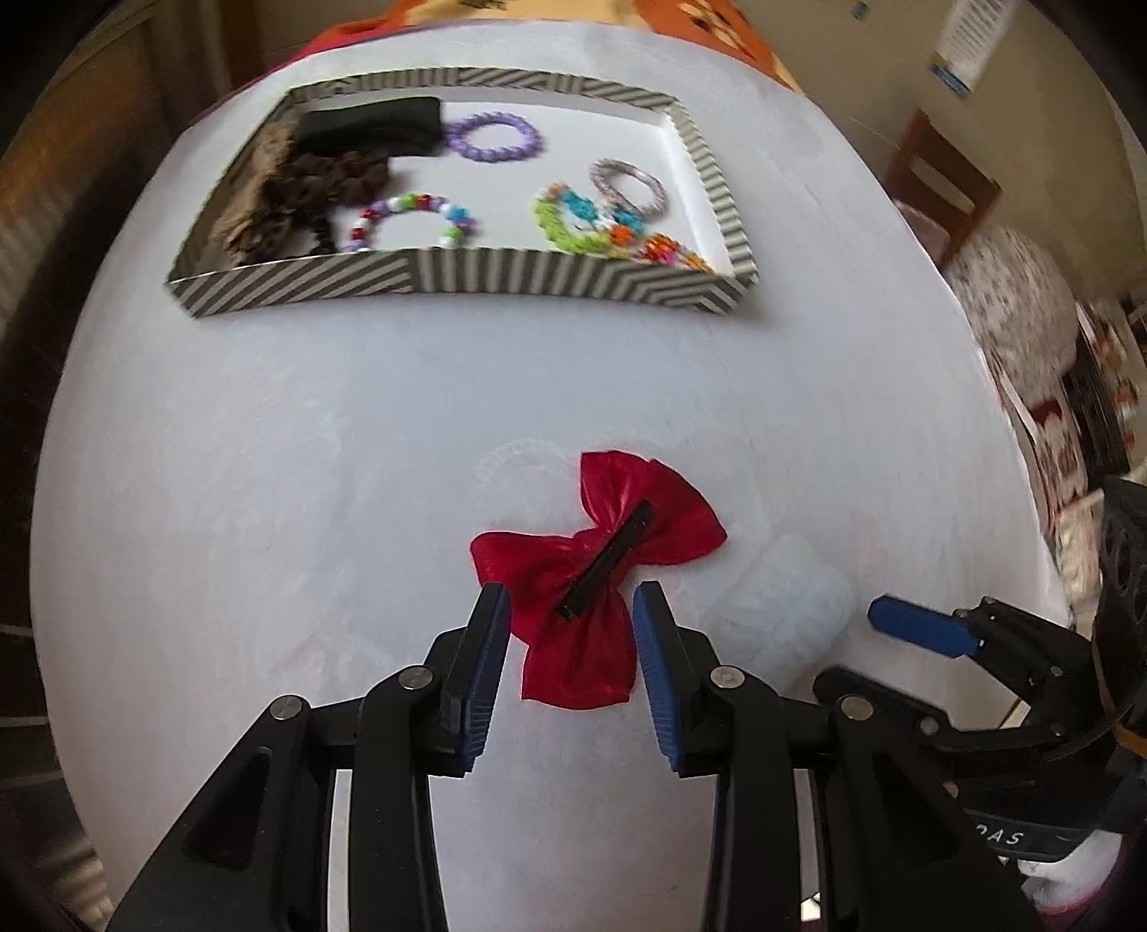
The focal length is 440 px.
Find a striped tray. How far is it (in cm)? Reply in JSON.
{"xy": [475, 269], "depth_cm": 19.2}
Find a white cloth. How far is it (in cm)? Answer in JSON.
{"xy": [264, 496], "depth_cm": 16.1}
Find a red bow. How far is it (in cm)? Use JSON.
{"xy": [579, 662], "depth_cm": 15.7}
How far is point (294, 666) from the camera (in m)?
0.144
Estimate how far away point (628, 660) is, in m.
0.165
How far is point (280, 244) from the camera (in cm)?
18.8
